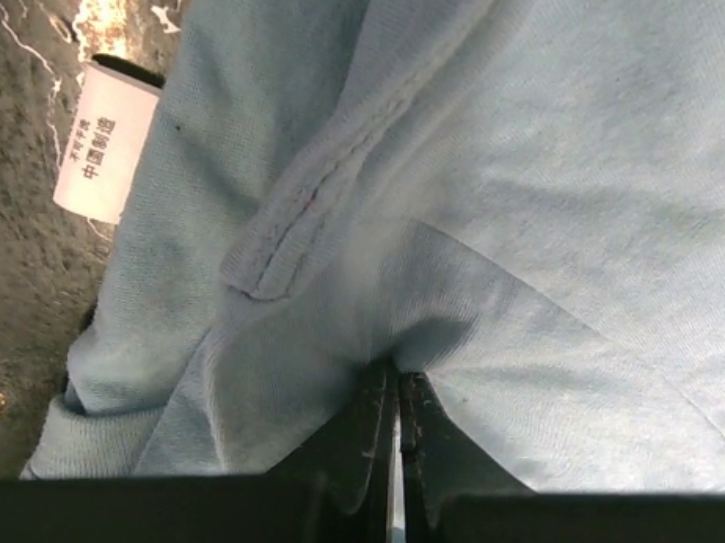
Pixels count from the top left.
Prompt: Point (507, 342) closer than 7 centimetres to the lens? Answer yes or no.
Response: no

Prompt: Out of point (459, 457) and point (721, 214), which is closer in?
Response: point (459, 457)

Prompt: Checking: how far is point (716, 341) from my camera right now? (Unit: cm)
Response: 13.8

Prompt: What is the true 3D distance from point (350, 388) to point (29, 269)? (Unit: cm)
Response: 6.9

Prompt: Let me know the depth of point (29, 269). (Unit: cm)
Response: 12.7

Prompt: the depth at point (350, 388)? (Unit: cm)
Response: 13.4

Prompt: the depth at point (187, 229)? (Unit: cm)
Response: 11.7

Prompt: Checking: how far is point (459, 457) from point (507, 342)? (Unit: cm)
Response: 5.5

